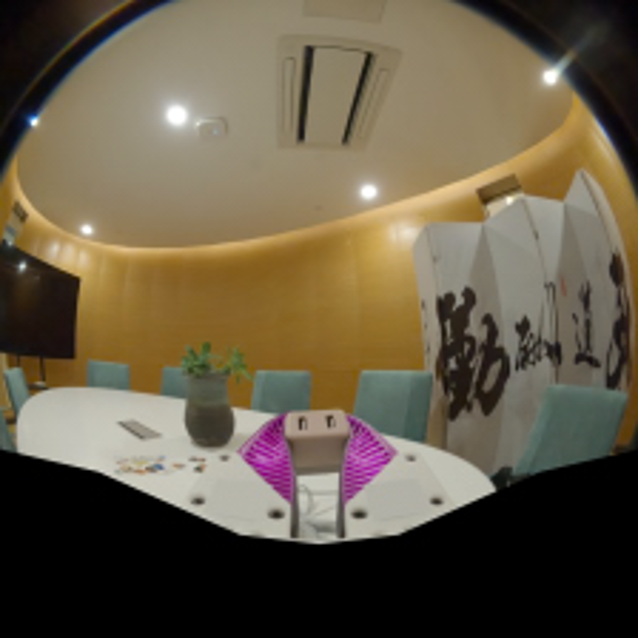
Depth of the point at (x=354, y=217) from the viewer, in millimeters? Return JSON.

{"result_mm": 2890}

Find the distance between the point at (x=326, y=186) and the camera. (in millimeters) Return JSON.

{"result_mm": 2199}

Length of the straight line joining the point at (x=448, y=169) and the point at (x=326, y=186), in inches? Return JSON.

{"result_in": 48.3}

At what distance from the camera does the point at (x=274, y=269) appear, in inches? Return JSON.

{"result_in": 129.9}

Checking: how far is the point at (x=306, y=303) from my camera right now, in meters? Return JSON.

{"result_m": 3.097}

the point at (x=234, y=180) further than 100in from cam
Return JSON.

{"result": false}

